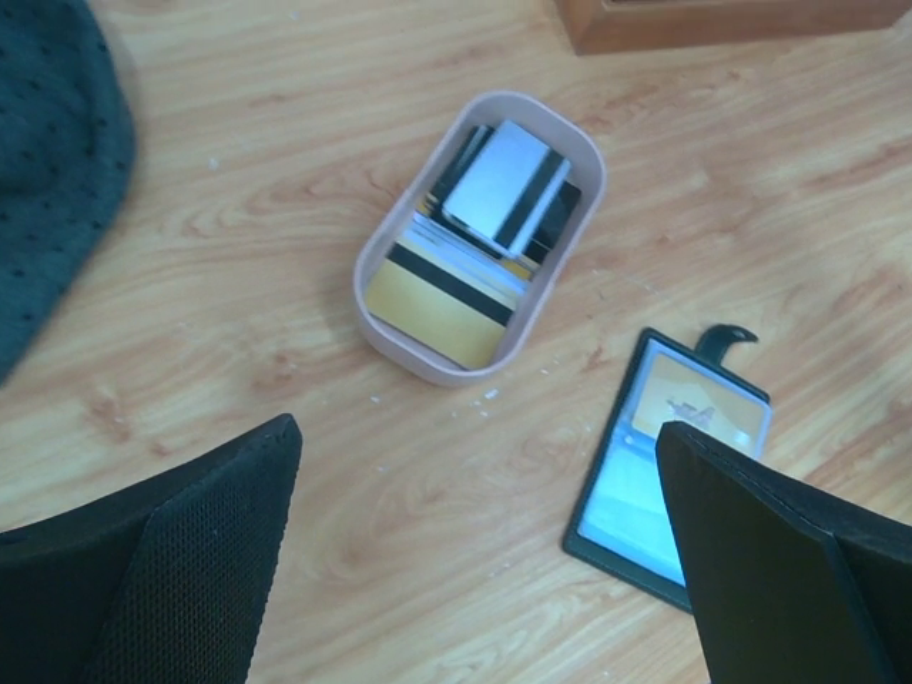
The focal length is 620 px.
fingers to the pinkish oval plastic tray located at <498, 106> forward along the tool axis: 29.4 cm
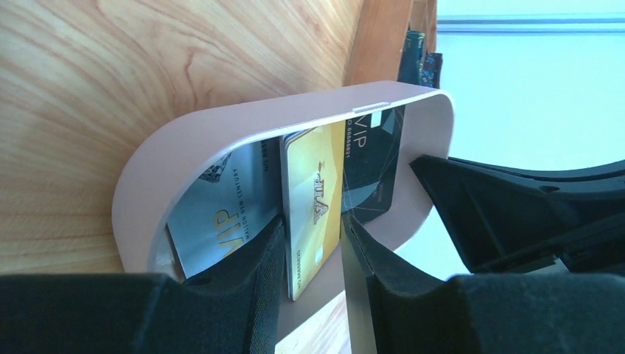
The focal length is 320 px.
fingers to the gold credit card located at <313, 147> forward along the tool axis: 1.9 cm
